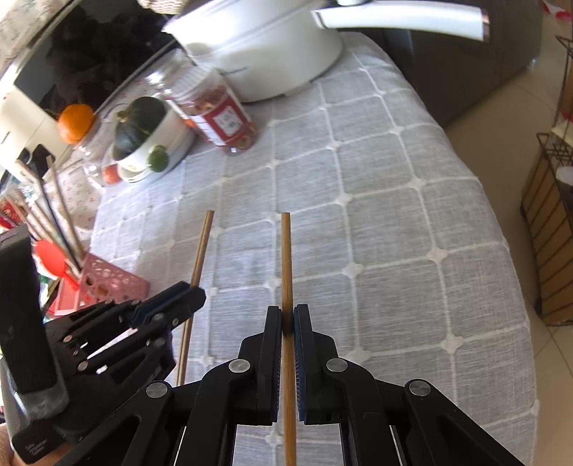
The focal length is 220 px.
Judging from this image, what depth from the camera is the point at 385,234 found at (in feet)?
0.700

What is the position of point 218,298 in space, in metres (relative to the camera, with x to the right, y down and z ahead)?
(-0.069, 0.058, 0.254)

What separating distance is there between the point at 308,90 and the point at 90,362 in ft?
1.265

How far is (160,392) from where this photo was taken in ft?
0.207

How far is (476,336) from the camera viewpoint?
0.148m

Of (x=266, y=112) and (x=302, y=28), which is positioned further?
(x=266, y=112)

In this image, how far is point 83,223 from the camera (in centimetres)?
58.3

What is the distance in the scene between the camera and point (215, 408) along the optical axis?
0.058m

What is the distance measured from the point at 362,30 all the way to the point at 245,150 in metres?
0.346

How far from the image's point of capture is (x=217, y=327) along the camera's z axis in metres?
0.241

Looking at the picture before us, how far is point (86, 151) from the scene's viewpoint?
0.381 metres

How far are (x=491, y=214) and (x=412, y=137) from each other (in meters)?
0.113

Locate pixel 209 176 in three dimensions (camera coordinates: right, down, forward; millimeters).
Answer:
(-105, -86, 335)

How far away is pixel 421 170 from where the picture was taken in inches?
8.67

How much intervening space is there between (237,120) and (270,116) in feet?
0.207

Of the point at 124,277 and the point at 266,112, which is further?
the point at 266,112

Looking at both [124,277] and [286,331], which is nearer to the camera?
[286,331]

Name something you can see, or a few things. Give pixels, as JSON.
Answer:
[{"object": "single wooden chopstick", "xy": [285, 258]}]
